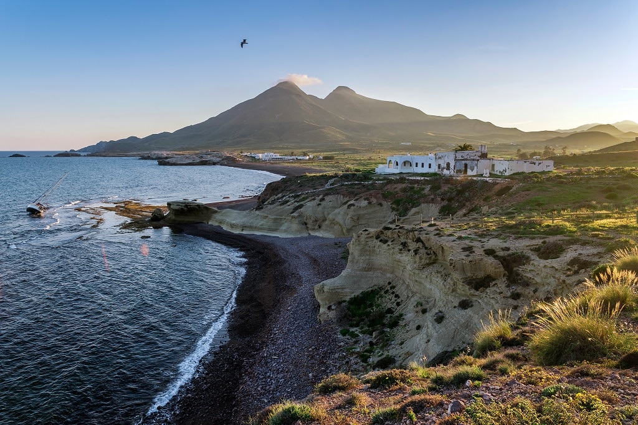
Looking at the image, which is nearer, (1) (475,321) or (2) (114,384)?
(1) (475,321)

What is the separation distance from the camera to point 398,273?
26375 millimetres

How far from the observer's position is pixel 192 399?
19672 millimetres

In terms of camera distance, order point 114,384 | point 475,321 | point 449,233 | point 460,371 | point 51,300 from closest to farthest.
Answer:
1. point 460,371
2. point 475,321
3. point 114,384
4. point 449,233
5. point 51,300

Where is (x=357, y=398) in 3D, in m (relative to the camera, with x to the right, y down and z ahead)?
(1.22, 5.91, 11.11)

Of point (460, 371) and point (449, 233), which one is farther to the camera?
point (449, 233)

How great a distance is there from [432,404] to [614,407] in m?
3.82

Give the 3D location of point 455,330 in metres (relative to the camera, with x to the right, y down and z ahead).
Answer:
(6.80, 5.87, 17.39)

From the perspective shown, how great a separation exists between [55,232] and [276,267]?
40042 mm

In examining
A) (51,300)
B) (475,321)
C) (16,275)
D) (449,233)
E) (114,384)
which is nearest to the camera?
(475,321)

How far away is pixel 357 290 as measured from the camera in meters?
28.1

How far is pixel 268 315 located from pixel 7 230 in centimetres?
5418

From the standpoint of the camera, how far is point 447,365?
1302 cm

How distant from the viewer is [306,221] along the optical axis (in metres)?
54.9

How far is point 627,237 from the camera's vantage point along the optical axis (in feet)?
62.5

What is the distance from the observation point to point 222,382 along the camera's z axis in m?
21.0

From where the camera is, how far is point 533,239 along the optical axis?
70.3ft

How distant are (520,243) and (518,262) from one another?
2.79 metres

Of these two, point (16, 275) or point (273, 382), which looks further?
point (16, 275)

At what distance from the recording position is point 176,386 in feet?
68.0

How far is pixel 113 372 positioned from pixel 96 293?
1406 centimetres

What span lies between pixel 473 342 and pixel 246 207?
68172mm

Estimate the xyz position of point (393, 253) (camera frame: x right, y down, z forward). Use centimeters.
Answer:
(571, 318, 2681)
